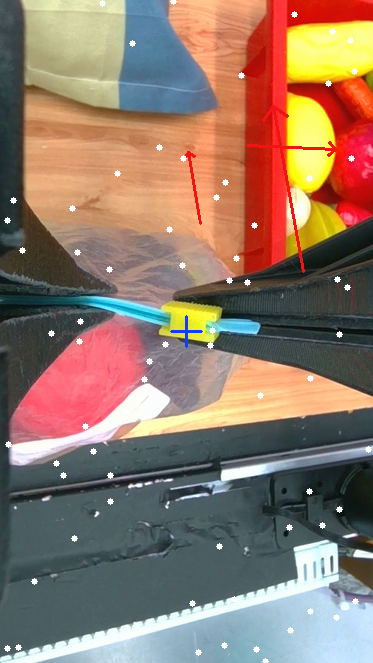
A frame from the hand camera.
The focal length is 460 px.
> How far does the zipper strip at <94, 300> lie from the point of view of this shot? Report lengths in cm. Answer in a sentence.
As far as I can tell, the zipper strip at <94, 300> is 12.6 cm from the camera.
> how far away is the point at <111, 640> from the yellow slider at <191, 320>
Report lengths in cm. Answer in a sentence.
A straight line from the yellow slider at <191, 320> to the point at <111, 640> would be 38.6 cm long.
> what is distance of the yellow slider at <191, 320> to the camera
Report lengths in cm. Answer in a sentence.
In camera coordinates, the yellow slider at <191, 320> has a depth of 11.6 cm.
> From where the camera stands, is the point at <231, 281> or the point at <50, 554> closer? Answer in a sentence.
The point at <231, 281> and the point at <50, 554> differ in depth, and the closer of them is the point at <231, 281>.
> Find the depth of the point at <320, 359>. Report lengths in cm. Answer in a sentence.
Along the camera's viewing axis, the point at <320, 359> is 10.9 cm out.
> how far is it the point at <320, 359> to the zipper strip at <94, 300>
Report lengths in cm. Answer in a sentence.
The estimated distance from the zipper strip at <94, 300> to the point at <320, 359> is 6.1 cm.
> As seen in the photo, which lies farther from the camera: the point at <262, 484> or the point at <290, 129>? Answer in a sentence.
Comparing the point at <262, 484> with the point at <290, 129>, the object at greater depth is the point at <262, 484>.
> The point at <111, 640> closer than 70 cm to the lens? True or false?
true
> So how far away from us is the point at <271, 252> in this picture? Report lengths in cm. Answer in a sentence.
The camera's distance to the point at <271, 252> comes out to 35.9 cm.
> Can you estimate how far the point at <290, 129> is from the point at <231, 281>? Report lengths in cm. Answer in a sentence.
Going straight from the point at <231, 281> to the point at <290, 129> covers 30.3 cm.
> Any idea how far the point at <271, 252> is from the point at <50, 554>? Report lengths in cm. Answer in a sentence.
A straight line from the point at <271, 252> to the point at <50, 554> would be 30.2 cm long.
